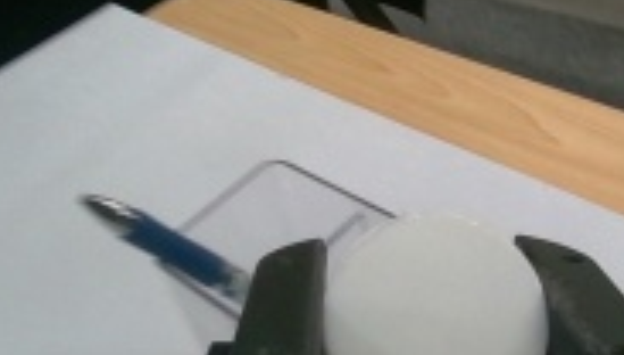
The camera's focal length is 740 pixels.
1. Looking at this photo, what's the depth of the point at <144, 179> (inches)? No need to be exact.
About 18 inches.
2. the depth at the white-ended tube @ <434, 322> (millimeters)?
About 88 millimeters.
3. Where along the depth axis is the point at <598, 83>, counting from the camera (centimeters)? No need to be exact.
About 145 centimeters.
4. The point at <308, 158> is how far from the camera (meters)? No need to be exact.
About 0.44 meters.
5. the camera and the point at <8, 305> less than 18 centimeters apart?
No.
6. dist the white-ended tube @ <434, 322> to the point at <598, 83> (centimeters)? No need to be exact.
About 148 centimeters.
